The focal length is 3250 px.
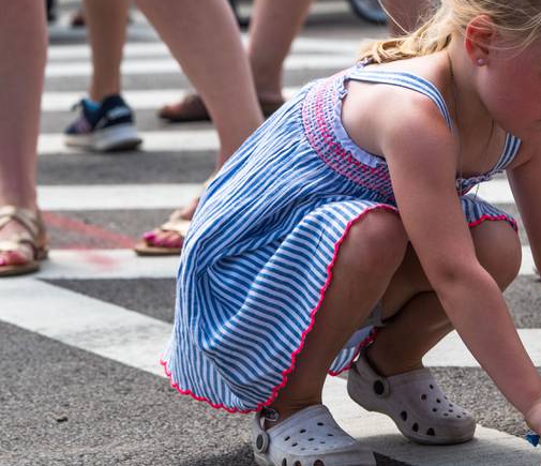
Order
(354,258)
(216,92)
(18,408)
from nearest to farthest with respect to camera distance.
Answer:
(354,258)
(18,408)
(216,92)

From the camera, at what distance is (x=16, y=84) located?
8393 millimetres

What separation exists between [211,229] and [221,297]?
0.11m

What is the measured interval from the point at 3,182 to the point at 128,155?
310cm

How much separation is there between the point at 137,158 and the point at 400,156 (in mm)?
6637

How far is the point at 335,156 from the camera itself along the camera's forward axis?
5.20 meters

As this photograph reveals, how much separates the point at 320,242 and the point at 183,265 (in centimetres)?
39

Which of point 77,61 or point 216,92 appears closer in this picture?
point 216,92

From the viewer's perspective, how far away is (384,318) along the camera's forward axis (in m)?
5.43

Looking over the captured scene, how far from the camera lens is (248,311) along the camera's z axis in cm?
518

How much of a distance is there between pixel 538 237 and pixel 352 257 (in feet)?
1.49

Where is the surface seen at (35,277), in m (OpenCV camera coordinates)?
(-0.59, 0.11, 8.14)

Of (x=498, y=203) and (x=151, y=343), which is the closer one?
(x=151, y=343)

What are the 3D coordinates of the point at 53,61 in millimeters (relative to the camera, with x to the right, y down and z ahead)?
(-1137, -897, 17033)

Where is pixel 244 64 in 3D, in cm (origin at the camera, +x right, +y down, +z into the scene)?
(-7, -43, 826)

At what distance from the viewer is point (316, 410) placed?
5.22m

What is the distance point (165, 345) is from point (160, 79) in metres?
8.70

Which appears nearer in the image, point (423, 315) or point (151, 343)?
point (423, 315)

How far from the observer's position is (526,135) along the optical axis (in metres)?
4.94

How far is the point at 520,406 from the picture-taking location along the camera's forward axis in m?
4.76

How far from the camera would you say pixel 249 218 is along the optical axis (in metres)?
5.27

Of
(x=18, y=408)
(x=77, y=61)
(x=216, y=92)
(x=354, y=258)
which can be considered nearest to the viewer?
(x=354, y=258)

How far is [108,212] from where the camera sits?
9.75 m
